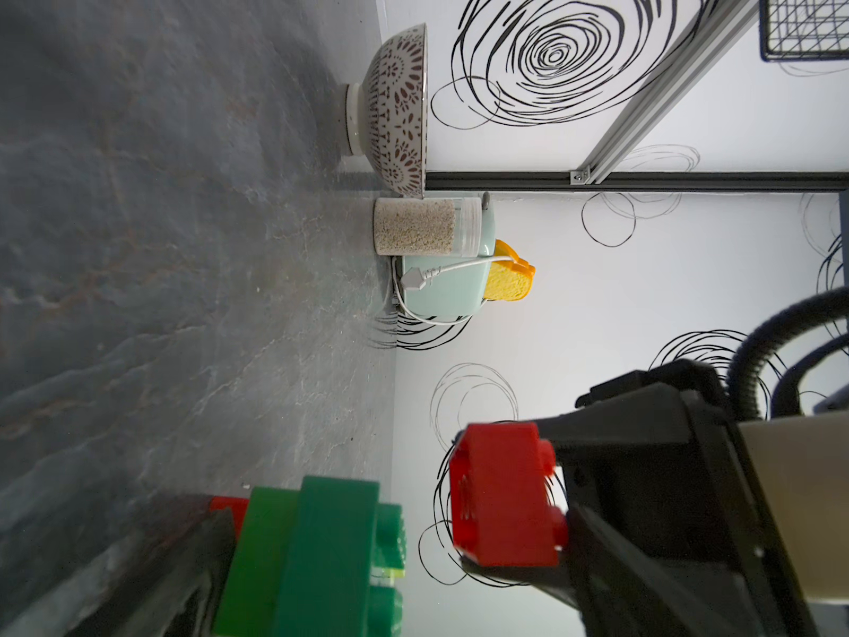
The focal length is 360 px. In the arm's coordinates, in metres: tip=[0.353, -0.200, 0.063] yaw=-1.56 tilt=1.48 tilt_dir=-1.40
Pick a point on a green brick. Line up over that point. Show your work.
Green brick: pixel (245, 616)
Going straight down, the gripper lands at: (396, 523)
Error right in the image: about -0.025 m
Error up in the image: about 0.000 m
Image right, in the arm's axes = (cos(yaw), sin(yaw)) = (cos(-1.56), sin(-1.56)) = (0.011, -1.000)
Image up, in the arm's axes = (-sin(yaw), cos(yaw)) = (1.000, 0.011)
Move = error right * image right + error up * image up = -0.025 * (0.011, -1.000) + 0.000 * (1.000, 0.011) = (0.000, 0.025) m
Goal = tip + move = (0.353, -0.200) + (0.000, 0.025) = (0.353, -0.175) m
Length of the move = sqrt(0.000^2 + 0.025^2) = 0.025 m
Lined up before moving (within 0.02 m)? 0.025 >= 0.02, so no
